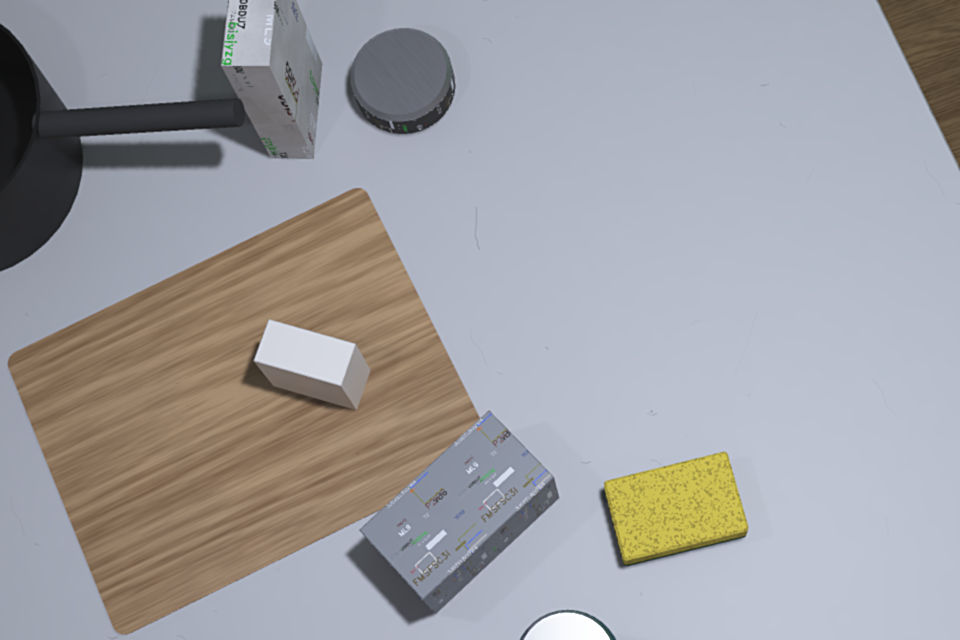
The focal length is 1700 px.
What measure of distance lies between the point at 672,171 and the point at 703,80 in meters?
0.085

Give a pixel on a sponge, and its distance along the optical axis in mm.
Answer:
(676, 508), 1279 mm

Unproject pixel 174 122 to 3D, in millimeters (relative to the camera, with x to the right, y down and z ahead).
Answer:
(-234, -151, 1301)

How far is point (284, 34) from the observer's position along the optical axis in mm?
1306

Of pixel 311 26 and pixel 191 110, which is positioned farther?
pixel 311 26

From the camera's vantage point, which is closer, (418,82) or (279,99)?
(279,99)

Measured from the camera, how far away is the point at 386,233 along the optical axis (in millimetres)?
1398

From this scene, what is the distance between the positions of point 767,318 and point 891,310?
97 mm

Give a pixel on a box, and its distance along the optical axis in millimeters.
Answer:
(312, 364), 1291 millimeters

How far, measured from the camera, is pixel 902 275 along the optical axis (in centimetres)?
134.7

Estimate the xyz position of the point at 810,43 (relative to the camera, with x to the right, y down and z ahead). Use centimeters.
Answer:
(27.5, -23.0, 141.5)

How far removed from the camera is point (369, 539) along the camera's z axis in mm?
1244

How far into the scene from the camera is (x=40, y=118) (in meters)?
1.333

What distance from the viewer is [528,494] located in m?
1.243

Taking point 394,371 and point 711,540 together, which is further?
point 394,371

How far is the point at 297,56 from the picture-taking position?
4.441 ft

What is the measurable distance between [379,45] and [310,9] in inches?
3.68

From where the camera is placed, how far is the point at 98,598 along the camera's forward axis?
52.38 inches

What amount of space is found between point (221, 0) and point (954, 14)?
3.556ft
